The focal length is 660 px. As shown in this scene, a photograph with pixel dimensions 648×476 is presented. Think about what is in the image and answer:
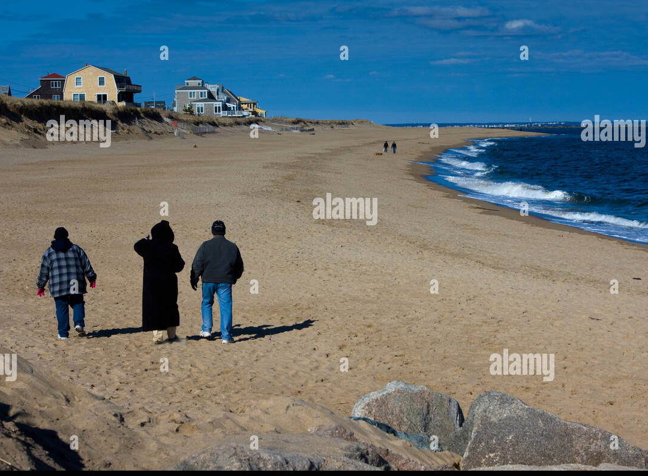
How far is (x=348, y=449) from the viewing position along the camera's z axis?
5.01 meters

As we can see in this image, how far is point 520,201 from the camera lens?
106 feet

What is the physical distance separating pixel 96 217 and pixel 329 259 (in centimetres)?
806

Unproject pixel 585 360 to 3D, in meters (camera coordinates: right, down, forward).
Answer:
(3.76, 1.77, 9.42)

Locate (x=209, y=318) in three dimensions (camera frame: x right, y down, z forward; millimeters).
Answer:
(-1654, 1169, 9652)

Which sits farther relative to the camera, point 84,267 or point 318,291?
point 318,291

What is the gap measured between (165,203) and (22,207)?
4.29 metres

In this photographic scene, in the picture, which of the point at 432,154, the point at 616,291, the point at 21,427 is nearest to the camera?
the point at 21,427

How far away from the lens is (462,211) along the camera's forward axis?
25342 millimetres

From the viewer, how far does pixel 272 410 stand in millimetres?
6294

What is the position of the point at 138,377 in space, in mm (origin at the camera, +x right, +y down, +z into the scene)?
(-2170, 1639, 7821)

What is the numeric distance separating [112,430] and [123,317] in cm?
537

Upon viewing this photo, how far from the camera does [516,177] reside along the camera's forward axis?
153 ft

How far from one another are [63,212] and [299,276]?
32.5 feet

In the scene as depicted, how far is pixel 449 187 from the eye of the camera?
1392 inches

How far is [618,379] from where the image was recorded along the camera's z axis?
8.77 m

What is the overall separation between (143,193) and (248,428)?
19947mm

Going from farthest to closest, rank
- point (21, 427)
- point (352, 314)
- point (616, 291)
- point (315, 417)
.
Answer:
point (616, 291), point (352, 314), point (315, 417), point (21, 427)

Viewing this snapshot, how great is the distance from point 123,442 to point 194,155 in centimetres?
4171

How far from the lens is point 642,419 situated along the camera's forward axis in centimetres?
762

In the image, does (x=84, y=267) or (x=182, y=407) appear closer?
(x=182, y=407)

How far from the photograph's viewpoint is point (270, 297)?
40.4 ft

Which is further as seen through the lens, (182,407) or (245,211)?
(245,211)
